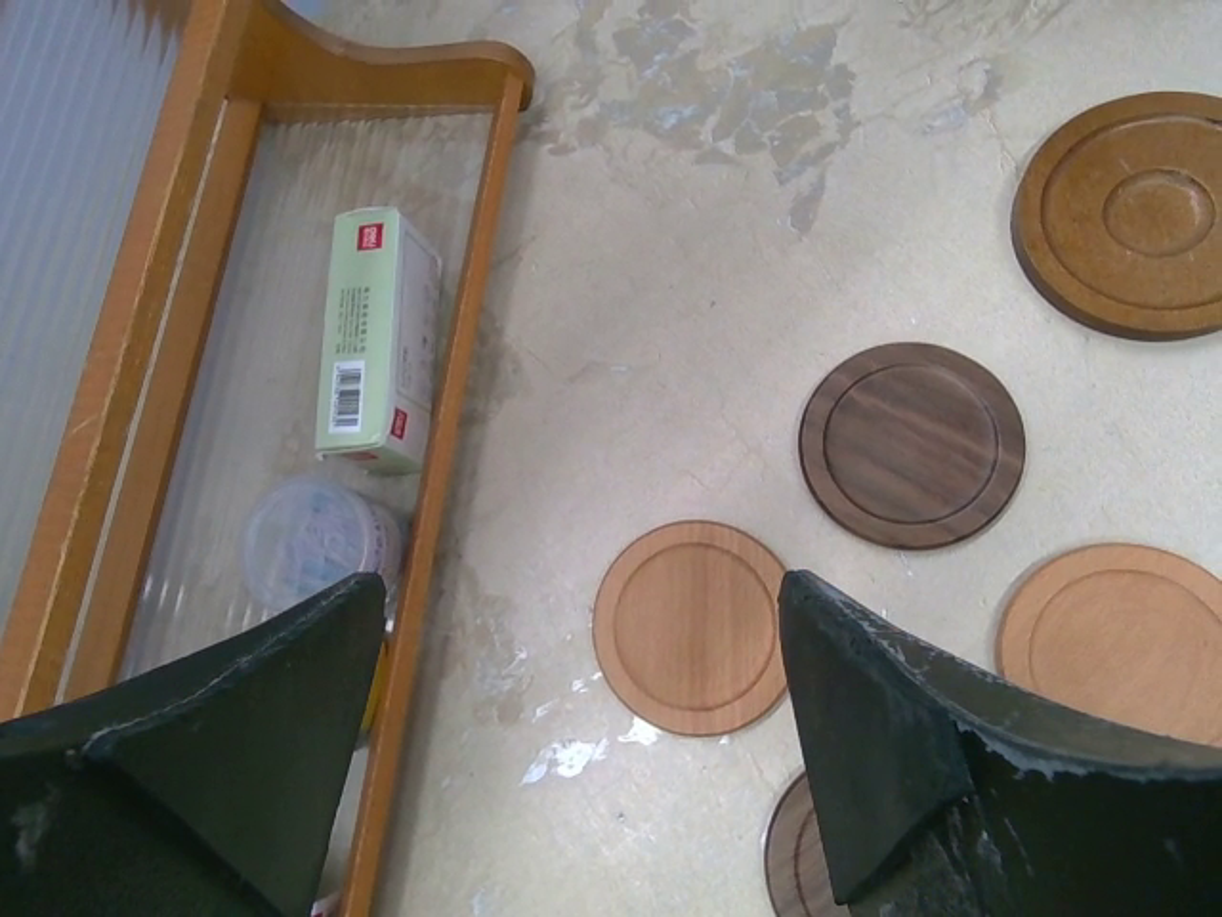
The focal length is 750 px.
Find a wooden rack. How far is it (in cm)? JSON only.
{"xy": [252, 67], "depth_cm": 39.7}
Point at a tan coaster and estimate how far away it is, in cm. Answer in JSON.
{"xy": [684, 606], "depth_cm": 31.9}
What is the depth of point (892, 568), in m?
0.307
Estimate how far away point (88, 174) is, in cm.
25.9
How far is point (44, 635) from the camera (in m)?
0.208
